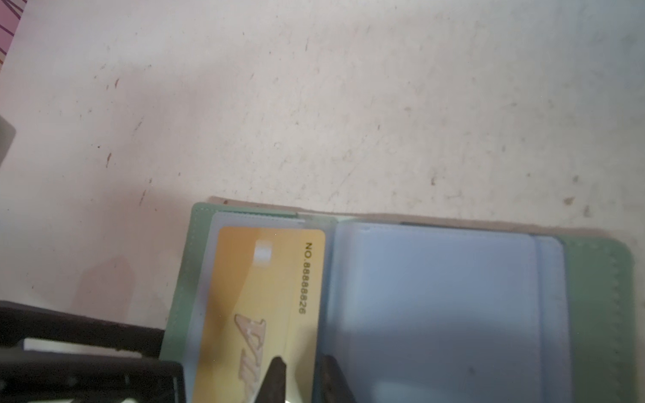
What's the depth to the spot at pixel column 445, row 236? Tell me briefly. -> Somewhere near 0.096 m.
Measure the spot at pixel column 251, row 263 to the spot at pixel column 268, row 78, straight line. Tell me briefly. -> 0.092 m or so.
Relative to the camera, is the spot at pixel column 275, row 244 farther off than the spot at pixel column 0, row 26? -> no
